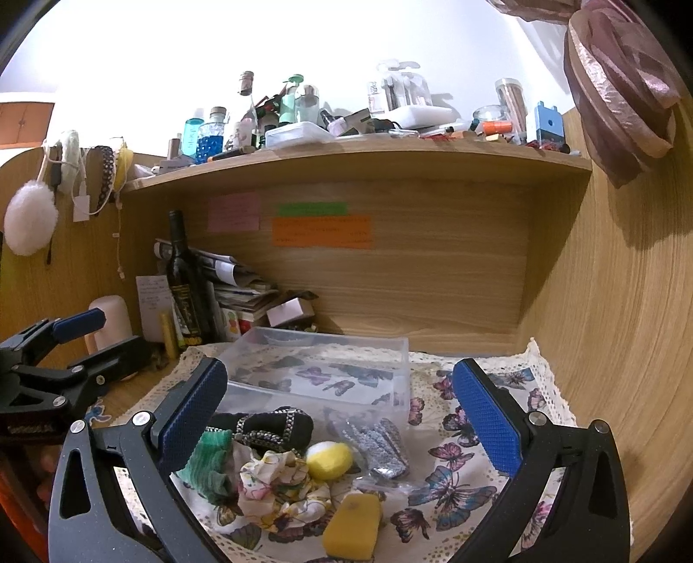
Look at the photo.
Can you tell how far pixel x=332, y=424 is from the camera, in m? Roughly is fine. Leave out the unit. 0.26
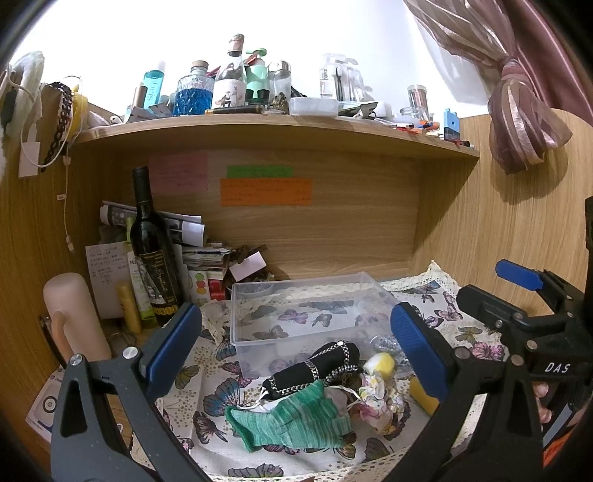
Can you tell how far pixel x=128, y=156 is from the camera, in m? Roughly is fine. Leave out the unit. 0.39
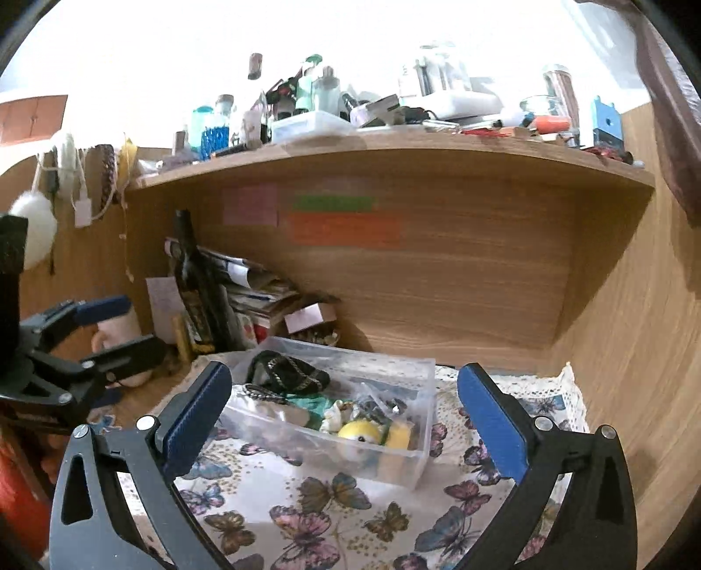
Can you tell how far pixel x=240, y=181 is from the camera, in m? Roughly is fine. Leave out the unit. 0.45
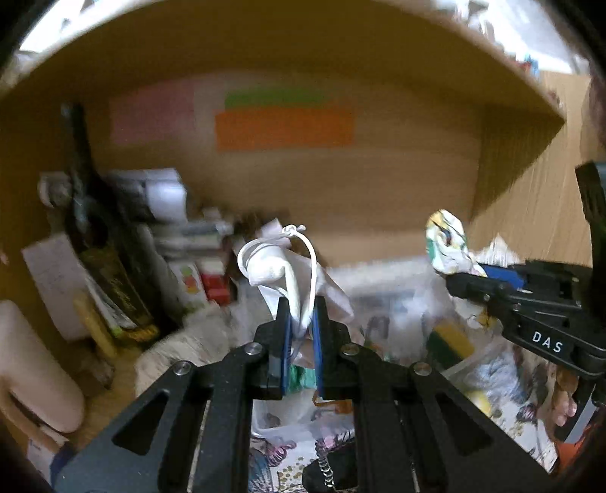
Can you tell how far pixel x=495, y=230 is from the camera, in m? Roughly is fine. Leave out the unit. 0.36
